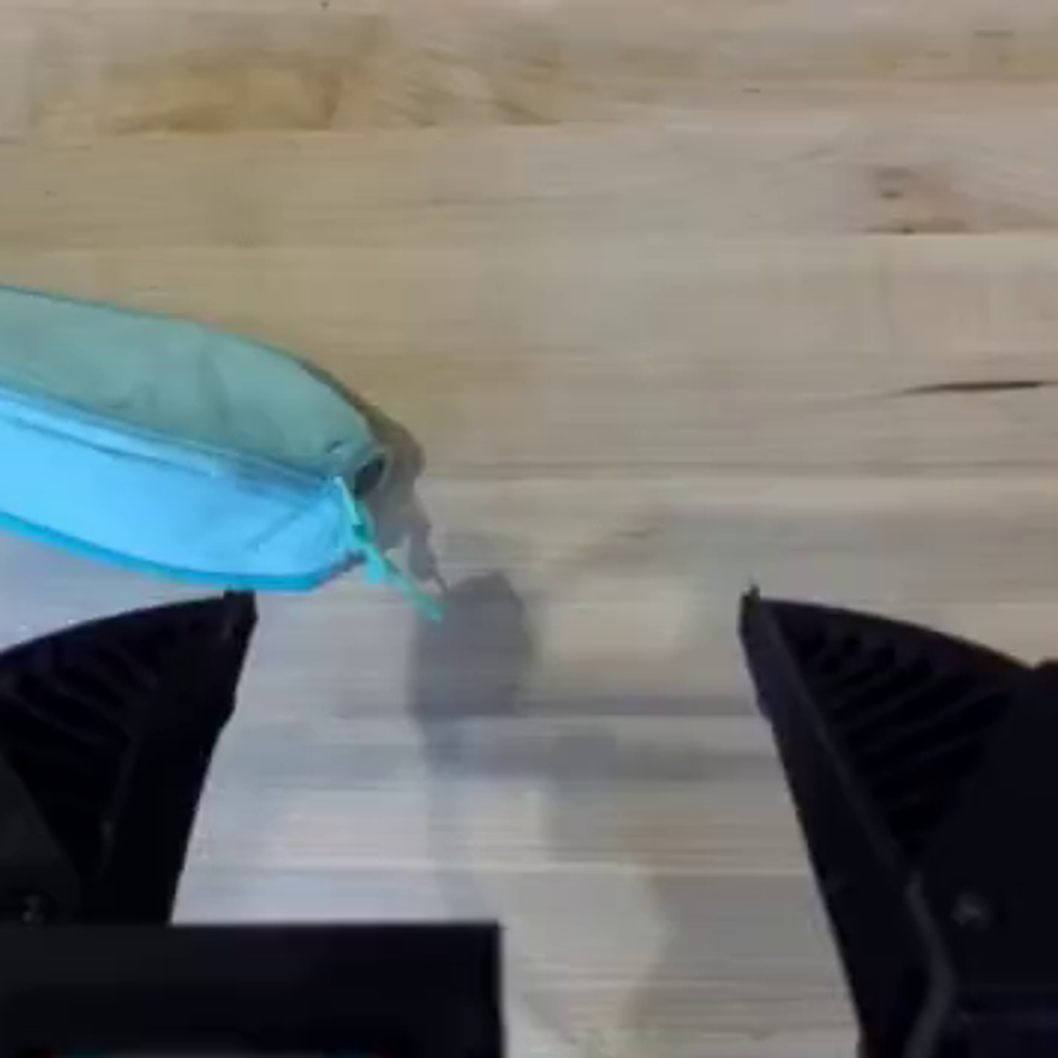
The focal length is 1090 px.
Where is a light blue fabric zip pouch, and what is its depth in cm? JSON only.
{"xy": [87, 421], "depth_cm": 32.5}
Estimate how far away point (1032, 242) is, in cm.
40.5
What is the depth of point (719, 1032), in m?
0.394
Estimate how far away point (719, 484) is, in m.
0.406
